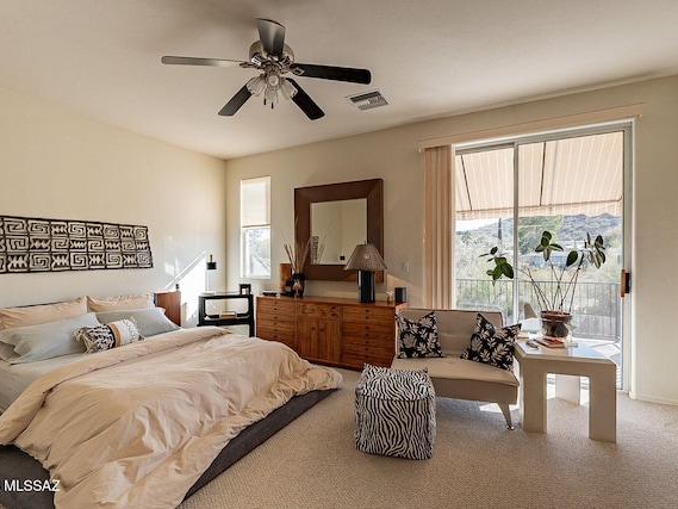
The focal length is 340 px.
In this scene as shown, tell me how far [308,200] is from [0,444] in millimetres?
3763

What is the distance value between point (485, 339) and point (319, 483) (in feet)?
5.93

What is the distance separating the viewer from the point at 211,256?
5.39 meters

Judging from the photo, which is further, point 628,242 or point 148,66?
point 628,242

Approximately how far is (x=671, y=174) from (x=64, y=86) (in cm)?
561

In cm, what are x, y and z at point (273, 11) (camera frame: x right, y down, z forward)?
(-43, -159, 224)

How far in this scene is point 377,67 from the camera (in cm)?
294

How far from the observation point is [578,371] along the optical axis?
2614 millimetres

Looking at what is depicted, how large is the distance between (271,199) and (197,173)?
1180 millimetres

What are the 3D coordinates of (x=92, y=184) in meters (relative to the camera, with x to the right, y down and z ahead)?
(-2.82, -0.80, 3.92)

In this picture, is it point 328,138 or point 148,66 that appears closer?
point 148,66

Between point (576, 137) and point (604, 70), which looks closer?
point (604, 70)

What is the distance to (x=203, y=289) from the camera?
17.4 feet

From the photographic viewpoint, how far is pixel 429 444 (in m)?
2.34

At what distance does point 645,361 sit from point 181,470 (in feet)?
13.0

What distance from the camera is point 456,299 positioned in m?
4.17

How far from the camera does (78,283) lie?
3774mm

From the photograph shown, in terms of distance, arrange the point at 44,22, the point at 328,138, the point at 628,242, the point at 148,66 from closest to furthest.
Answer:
the point at 44,22 < the point at 148,66 < the point at 628,242 < the point at 328,138

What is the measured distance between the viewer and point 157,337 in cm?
315

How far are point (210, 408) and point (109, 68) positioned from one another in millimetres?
2865

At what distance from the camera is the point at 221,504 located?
6.29 feet

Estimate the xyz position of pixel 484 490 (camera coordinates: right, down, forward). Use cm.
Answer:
(85, 139, 202)

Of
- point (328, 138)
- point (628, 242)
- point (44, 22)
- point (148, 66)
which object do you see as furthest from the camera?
point (328, 138)
